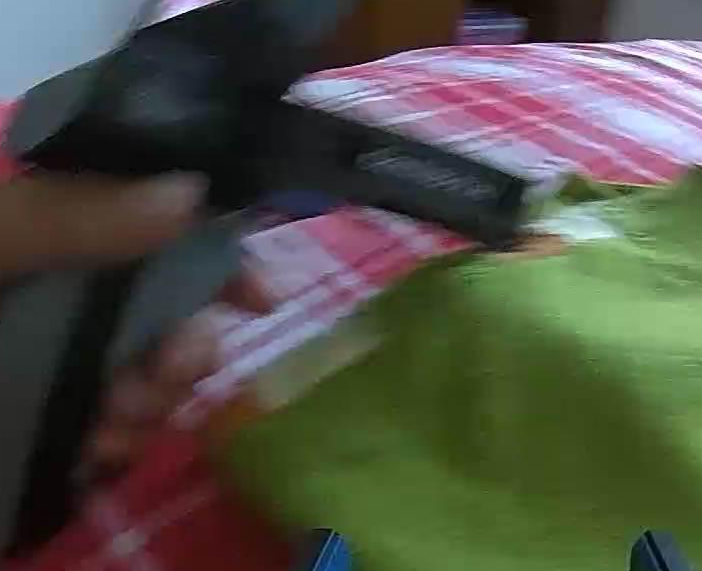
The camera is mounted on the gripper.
distance from camera to the spot at pixel (46, 126)? [cm] Roughly is fine.
Answer: The spot at pixel (46, 126) sits about 11 centimetres away.
Does the camera see the spot at pixel (55, 235) at a greater distance than the spot at pixel (622, 184)? True or false?
Answer: False
Tell which is farther away: the spot at pixel (93, 295) or the spot at pixel (49, 173).
Answer: That's the spot at pixel (93, 295).
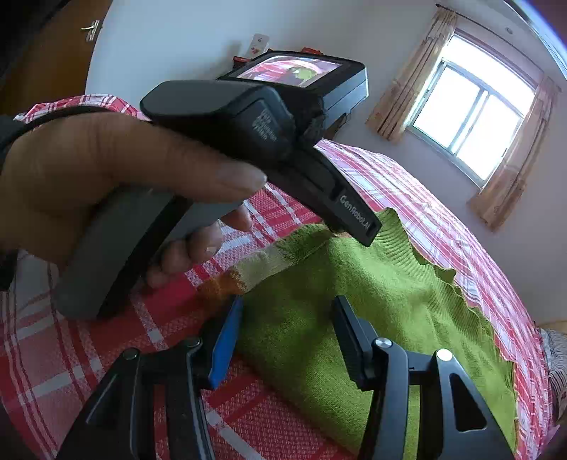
distance from camera to the spot at pixel (326, 74)? [cm] Roughly is fine.
Answer: The spot at pixel (326, 74) sits about 8 centimetres away.
Does the camera see the spot at pixel (451, 202) at a greater distance than the spot at pixel (348, 184)? True or false?
Answer: True
Tell which is farther away: the spot at pixel (349, 166) or the spot at pixel (321, 401).
Answer: That's the spot at pixel (349, 166).
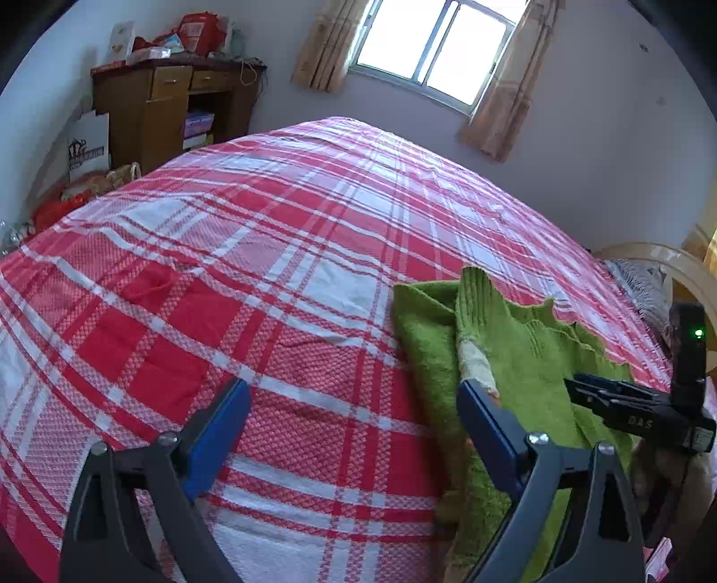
distance from camera to the spot at pixel (554, 215)? [cm] Roughly is fine.
Answer: The spot at pixel (554, 215) sits about 170 centimetres away.
Does the camera see the spot at pixel (200, 219) at a greater distance than the spot at pixel (532, 177)? True or false?
Answer: False
Tell which is farther away: the spot at pixel (385, 353) or the spot at pixel (179, 293).
Answer: That's the spot at pixel (385, 353).
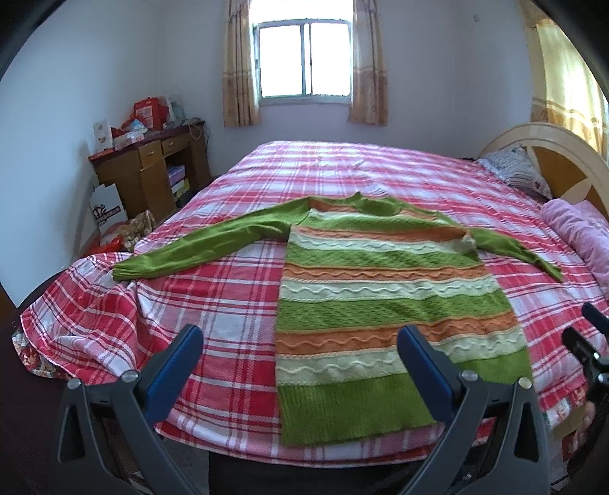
distance from camera to the spot at pixel (118, 357)? [cm] Roughly is fine.
Answer: The spot at pixel (118, 357) sits about 22 centimetres away.
Does the camera see the spot at pixel (383, 83) at a greater distance than the spot at pixel (221, 299)? True or false?
Answer: True
Tell which is farther away: the spot at pixel (158, 100) or the spot at pixel (397, 438).
Answer: That's the spot at pixel (158, 100).
